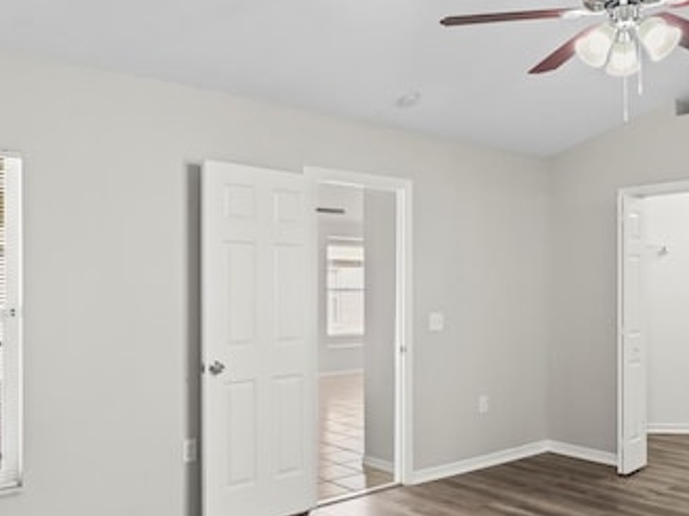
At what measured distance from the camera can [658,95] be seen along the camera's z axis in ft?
16.4

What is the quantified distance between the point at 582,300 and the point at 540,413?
106cm

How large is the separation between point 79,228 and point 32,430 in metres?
1.01

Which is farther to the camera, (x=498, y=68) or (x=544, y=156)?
(x=544, y=156)

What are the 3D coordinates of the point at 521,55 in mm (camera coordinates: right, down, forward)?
(1067, -1204, 4192)

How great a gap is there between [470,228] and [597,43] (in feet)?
10.3

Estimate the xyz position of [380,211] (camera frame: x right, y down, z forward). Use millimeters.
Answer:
(292, -353, 5479)

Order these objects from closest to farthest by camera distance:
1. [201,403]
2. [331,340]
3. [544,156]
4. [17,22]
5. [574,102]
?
[17,22] < [201,403] < [574,102] < [544,156] < [331,340]

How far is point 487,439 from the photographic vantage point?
5.51m

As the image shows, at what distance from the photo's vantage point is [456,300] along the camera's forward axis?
5.38 m

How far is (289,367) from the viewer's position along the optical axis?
4.33 m

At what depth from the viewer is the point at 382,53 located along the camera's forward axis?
13.0 ft

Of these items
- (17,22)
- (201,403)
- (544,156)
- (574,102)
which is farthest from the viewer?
(544,156)

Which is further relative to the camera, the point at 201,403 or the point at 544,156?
the point at 544,156

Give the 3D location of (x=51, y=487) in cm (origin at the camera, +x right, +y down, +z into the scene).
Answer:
(-143, 113, 354)

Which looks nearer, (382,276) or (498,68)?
(498,68)

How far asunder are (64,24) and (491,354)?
3.79 meters

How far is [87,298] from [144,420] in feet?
2.37

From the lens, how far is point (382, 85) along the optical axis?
14.2 feet

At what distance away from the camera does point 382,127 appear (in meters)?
4.97

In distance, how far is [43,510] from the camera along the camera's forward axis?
3.51m

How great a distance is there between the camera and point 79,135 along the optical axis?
371 cm

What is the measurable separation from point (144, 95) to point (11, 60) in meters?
0.64
